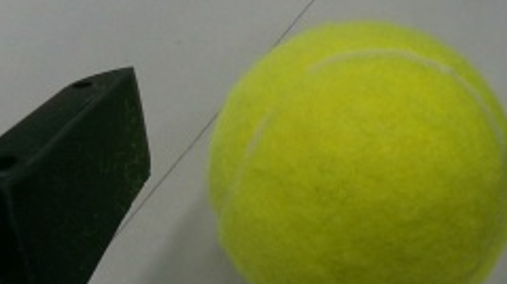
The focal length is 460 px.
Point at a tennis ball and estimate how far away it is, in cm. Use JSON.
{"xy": [363, 151], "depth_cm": 7.2}
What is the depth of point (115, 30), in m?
0.146
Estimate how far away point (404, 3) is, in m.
0.167
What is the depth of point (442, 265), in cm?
7.7
